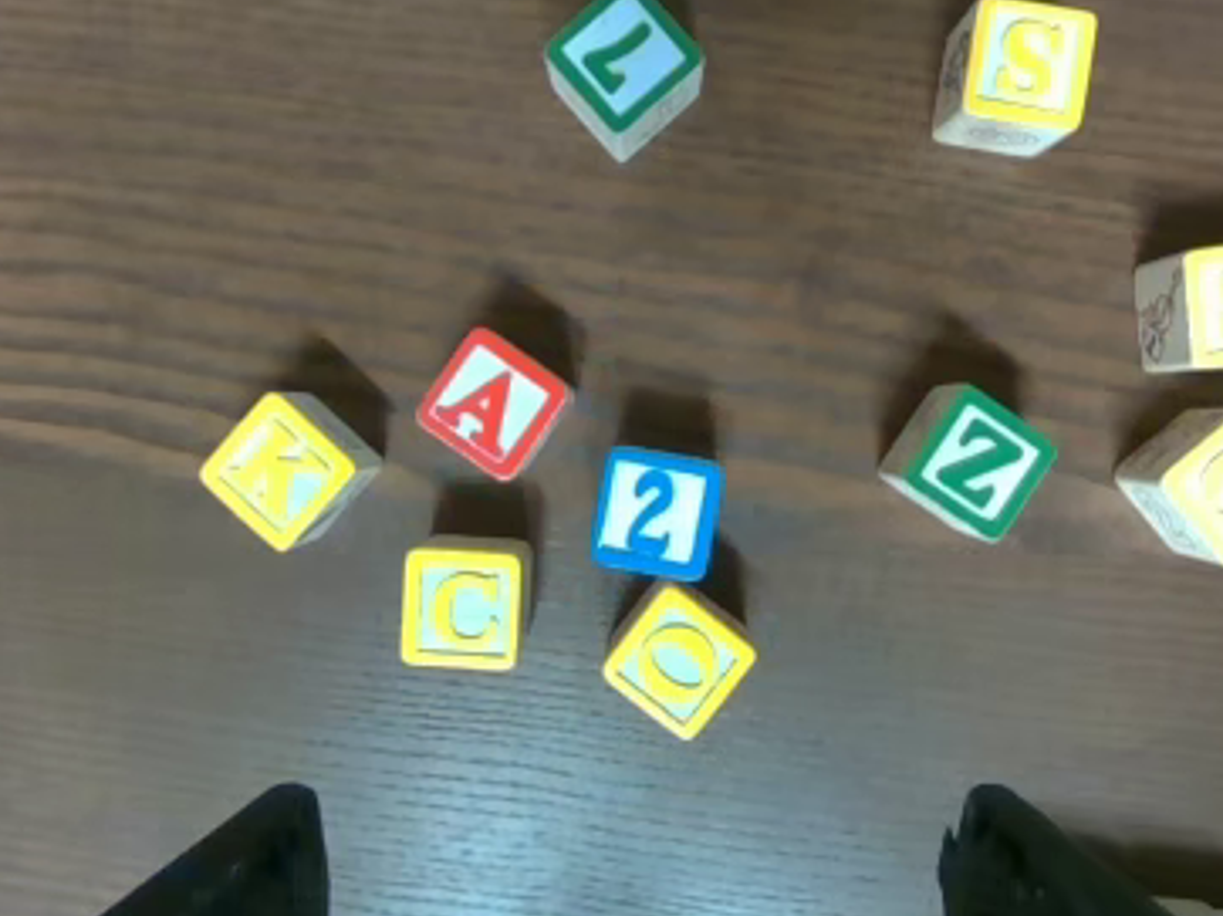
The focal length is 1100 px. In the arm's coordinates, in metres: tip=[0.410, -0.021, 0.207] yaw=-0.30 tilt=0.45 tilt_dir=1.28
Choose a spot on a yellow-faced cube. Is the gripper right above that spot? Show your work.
Yellow-faced cube: pixel (680, 650)
Where the gripper would land: (622, 575)
Gap right in the picture: about 0.015 m
Gap up in the picture: about -0.015 m
Picture right, in the arm's axes = (cos(yaw), sin(yaw)) = (cos(-0.30), sin(-0.30)) = (0.955, -0.296)
Picture up, in the arm's axes = (-sin(yaw), cos(yaw)) = (0.296, 0.955)
Move = gap right * picture right + gap up * picture up = 0.015 * (0.955, -0.296) + (-0.015) * (0.296, 0.955) = (0.010, -0.019) m
Goal = tip + move = (0.410, -0.021) + (0.010, -0.019) = (0.420, -0.040) m
Length of the move = sqrt(0.010^2 + (-0.019)^2) = 0.021 m
Lined up (within 0.02 m)? 0.021 >= 0.02, so no
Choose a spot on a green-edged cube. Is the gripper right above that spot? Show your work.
Green-edged cube: pixel (967, 461)
Where the gripper would land: (622, 575)
Gap right in the picture: about 0.086 m
Gap up in the picture: about 0.033 m
Picture right, in the arm's axes = (cos(yaw), sin(yaw)) = (cos(-0.30), sin(-0.30)) = (0.955, -0.296)
Picture up, in the arm's axes = (-sin(yaw), cos(yaw)) = (0.296, 0.955)
Move = gap right * picture right + gap up * picture up = 0.086 * (0.955, -0.296) + 0.033 * (0.296, 0.955) = (0.092, 0.006) m
Goal = tip + move = (0.410, -0.021) + (0.092, 0.006) = (0.502, -0.015) m
Length of the move = sqrt(0.092^2 + 0.006^2) = 0.092 m
Lined up (within 0.02 m)? 0.092 >= 0.02, so no
